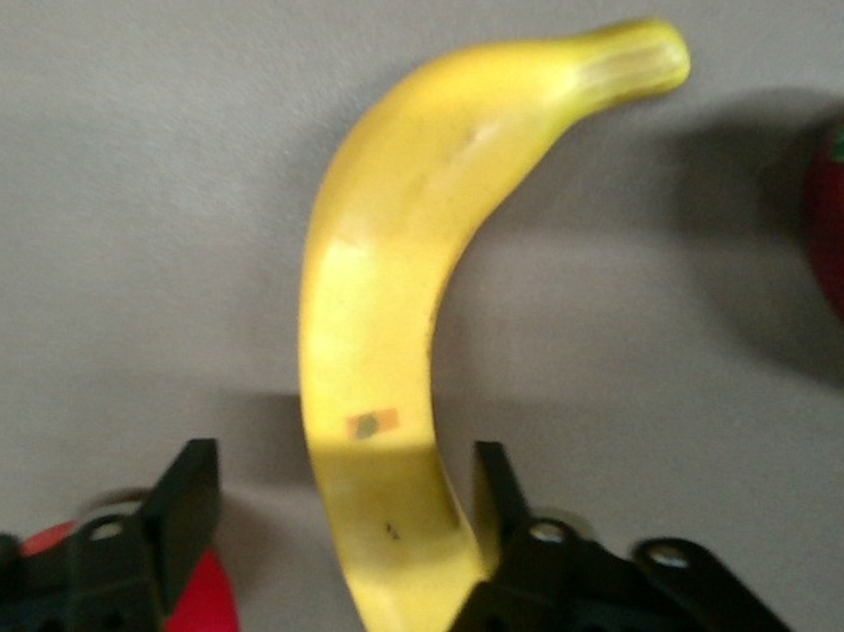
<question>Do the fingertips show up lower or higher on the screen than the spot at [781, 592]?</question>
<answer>The fingertips are higher in the image.</answer>
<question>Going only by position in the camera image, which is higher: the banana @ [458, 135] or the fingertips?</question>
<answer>The banana @ [458, 135] is higher in the camera image.</answer>
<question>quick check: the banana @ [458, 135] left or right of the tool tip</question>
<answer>Measured against the claw, the banana lies right.</answer>
